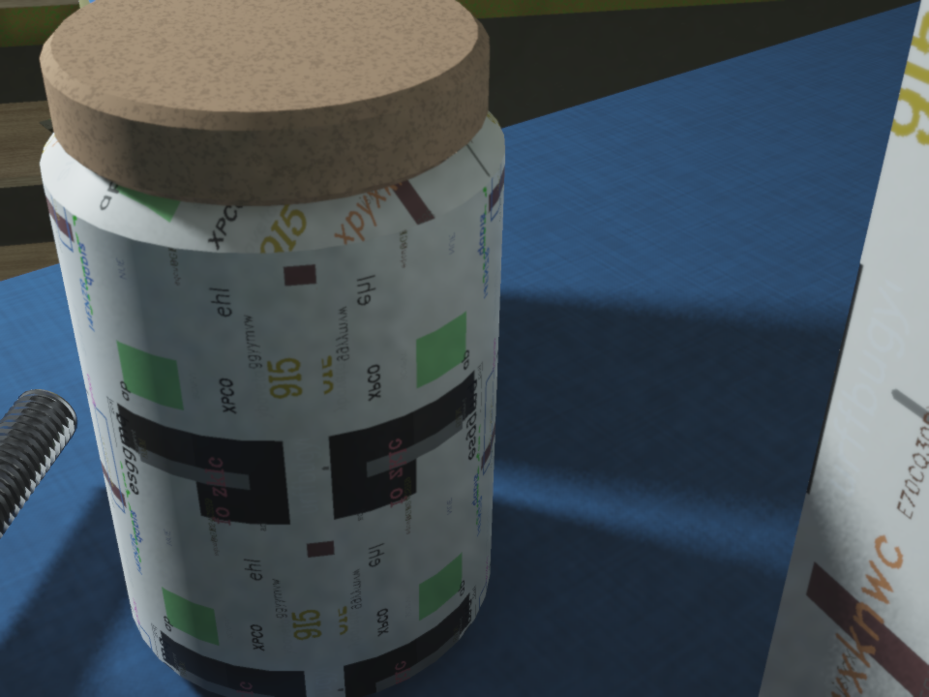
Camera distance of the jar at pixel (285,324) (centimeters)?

18.1 centimeters.

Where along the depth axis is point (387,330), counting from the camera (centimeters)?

18.8 centimeters.

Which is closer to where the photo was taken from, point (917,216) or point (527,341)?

Point (917,216).

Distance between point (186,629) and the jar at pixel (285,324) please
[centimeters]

7.8 centimeters.

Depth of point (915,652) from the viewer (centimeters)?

15.7 centimeters.

